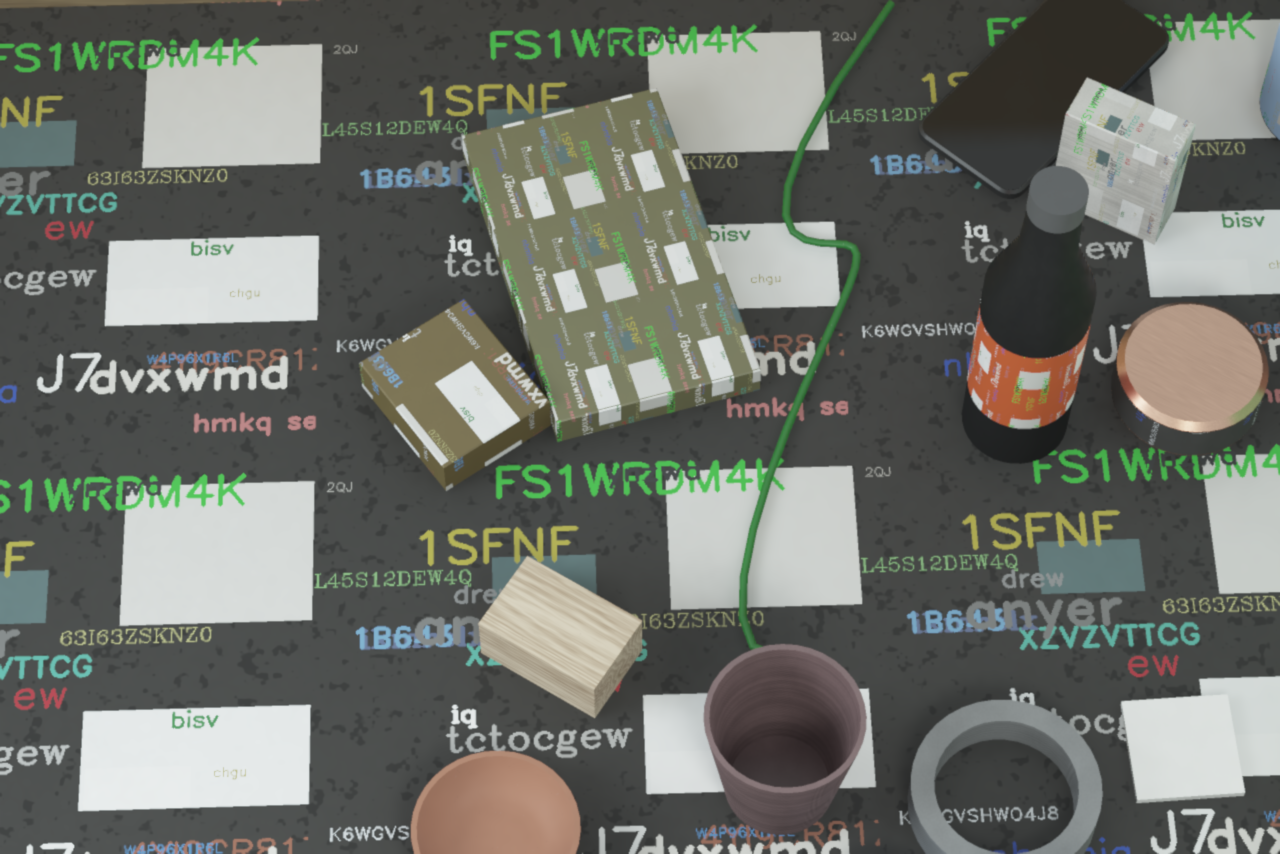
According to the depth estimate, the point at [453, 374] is 1.87 m from the camera.
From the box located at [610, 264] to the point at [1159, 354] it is 0.32 m.
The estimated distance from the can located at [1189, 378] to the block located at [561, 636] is 0.38 m.
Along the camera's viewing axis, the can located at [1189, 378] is 1.86 m out.
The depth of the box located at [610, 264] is 1.92 m.
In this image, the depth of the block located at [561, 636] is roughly 1.78 m.
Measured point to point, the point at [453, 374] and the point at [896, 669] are 0.30 m apart.
